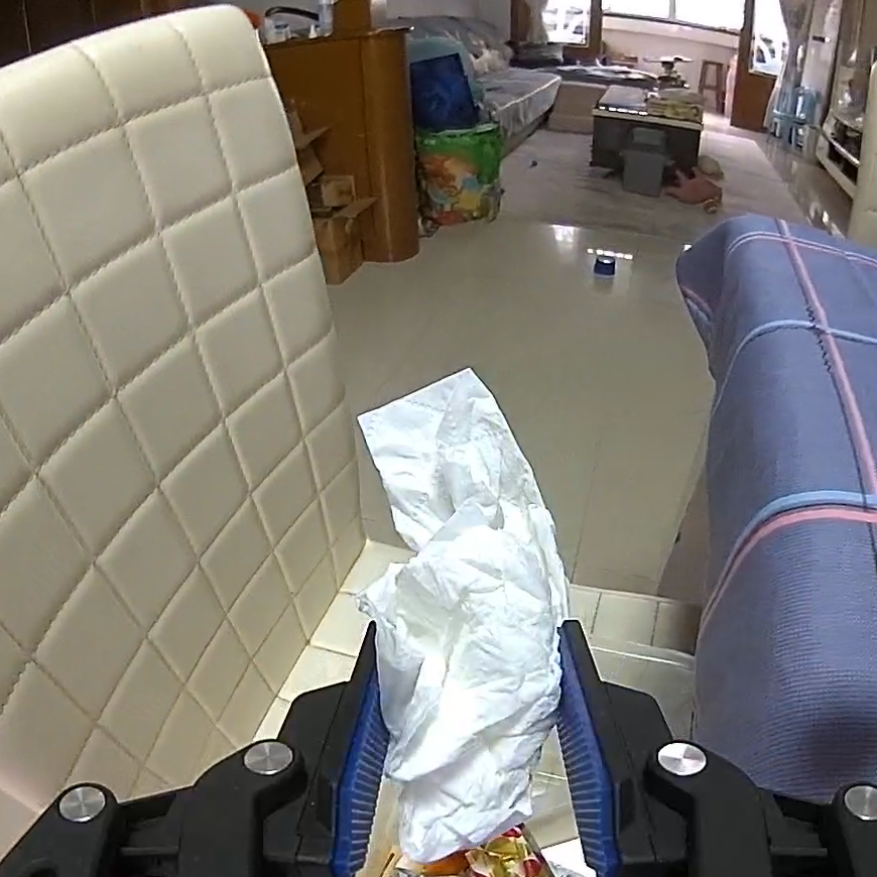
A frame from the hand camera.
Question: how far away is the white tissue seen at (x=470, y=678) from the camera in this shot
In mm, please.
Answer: 102 millimeters

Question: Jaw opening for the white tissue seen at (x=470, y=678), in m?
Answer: 0.036 meters

